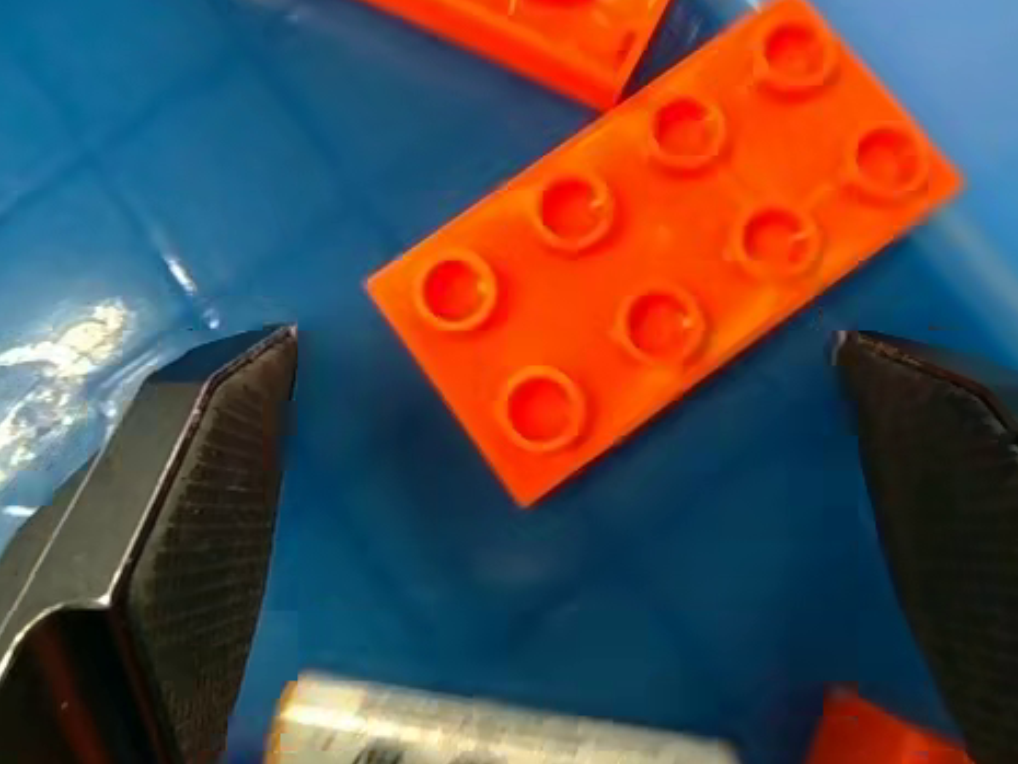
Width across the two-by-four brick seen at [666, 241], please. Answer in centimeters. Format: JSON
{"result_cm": 2.9}
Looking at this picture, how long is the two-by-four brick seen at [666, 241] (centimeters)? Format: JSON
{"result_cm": 6.0}
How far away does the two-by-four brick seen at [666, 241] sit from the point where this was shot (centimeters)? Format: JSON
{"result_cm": 9.4}
